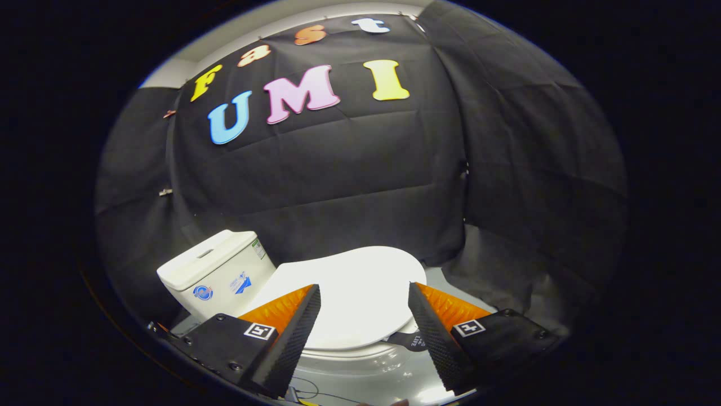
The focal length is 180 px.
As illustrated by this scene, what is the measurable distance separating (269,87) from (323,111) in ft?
1.27

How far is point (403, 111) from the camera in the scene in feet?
2.42

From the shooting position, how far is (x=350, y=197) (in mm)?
861

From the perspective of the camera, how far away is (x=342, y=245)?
0.95 meters

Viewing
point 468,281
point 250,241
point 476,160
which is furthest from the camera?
point 468,281

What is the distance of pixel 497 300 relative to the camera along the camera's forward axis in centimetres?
61.5

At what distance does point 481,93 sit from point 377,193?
785mm

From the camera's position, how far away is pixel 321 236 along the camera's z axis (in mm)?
923

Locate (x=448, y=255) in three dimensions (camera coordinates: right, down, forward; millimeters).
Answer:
(516, 356, 1017)

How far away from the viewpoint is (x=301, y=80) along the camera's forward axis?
648 millimetres

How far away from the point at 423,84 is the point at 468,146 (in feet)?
1.45

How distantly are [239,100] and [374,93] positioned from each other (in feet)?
2.51

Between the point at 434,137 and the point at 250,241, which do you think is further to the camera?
the point at 434,137

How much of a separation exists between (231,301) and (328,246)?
0.64 meters

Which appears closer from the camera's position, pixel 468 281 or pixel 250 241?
pixel 250 241

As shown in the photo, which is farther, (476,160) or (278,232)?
(278,232)

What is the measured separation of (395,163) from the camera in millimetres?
819

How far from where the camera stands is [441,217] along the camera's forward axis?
0.93 m

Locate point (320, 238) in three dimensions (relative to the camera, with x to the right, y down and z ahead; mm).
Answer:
(-241, 197, 926)

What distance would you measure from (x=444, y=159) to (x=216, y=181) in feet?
4.18

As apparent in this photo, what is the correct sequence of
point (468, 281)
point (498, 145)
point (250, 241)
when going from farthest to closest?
point (468, 281), point (498, 145), point (250, 241)

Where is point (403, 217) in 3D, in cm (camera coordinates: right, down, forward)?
(19.2, 6.8, 90.9)

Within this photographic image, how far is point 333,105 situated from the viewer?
712 mm
